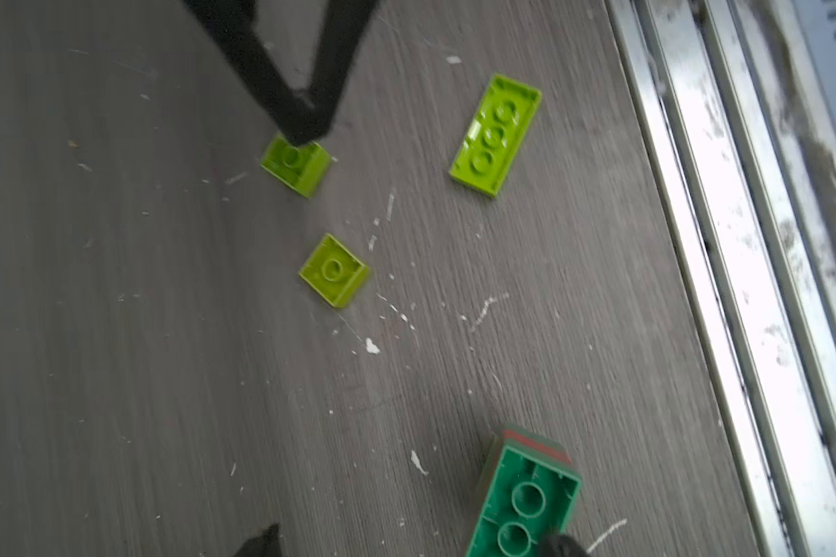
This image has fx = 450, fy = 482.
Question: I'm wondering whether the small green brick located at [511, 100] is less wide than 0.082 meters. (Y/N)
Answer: Y

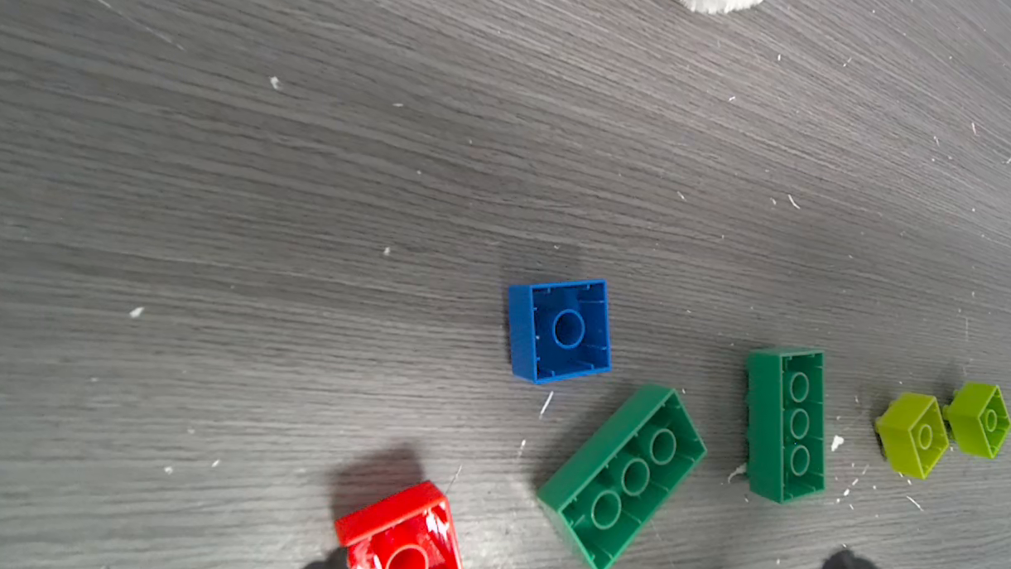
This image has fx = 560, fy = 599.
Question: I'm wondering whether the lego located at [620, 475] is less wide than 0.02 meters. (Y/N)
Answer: N

